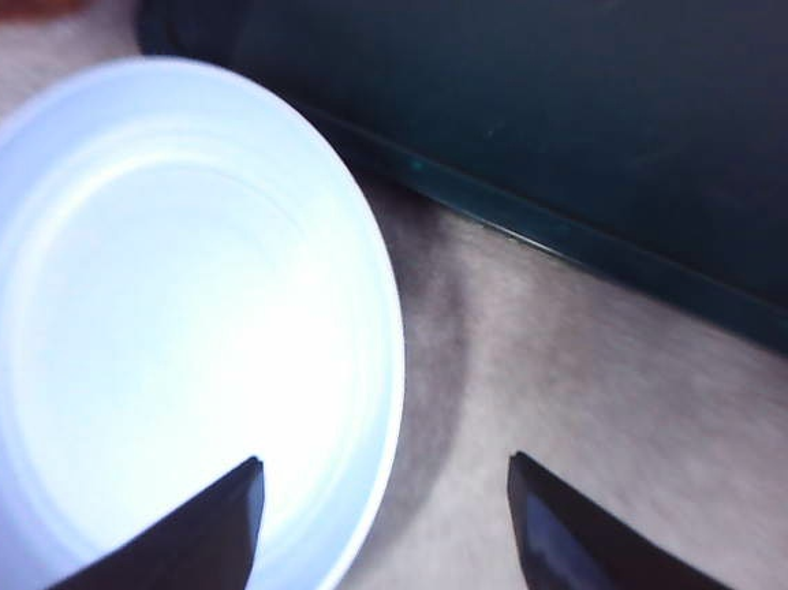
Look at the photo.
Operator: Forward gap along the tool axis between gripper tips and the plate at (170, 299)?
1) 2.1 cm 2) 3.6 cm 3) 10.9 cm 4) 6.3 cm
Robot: 3
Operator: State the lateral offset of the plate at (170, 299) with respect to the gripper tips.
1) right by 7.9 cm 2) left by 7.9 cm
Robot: 2
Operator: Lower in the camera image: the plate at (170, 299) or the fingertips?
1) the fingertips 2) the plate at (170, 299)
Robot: 1
